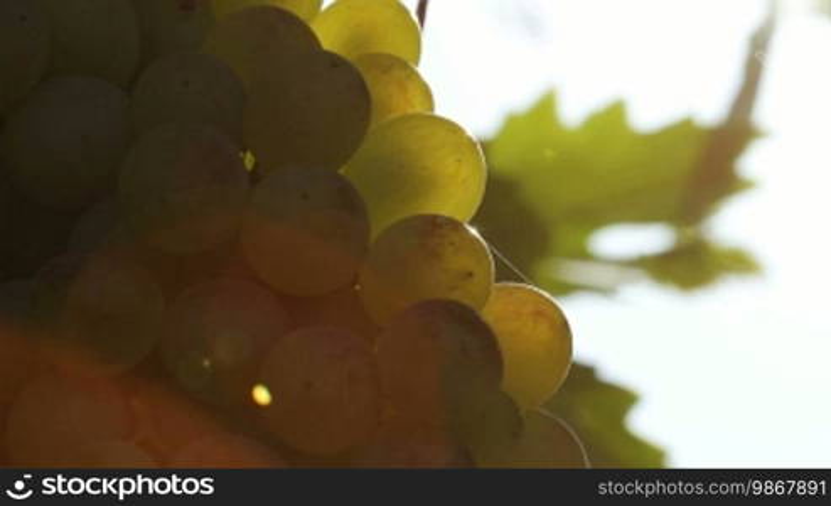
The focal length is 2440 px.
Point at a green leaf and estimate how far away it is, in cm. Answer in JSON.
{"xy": [604, 420], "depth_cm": 37.8}
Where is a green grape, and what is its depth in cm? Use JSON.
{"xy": [418, 171], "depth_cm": 30.2}
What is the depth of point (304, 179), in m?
0.287
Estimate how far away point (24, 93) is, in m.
0.295
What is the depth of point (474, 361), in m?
0.281
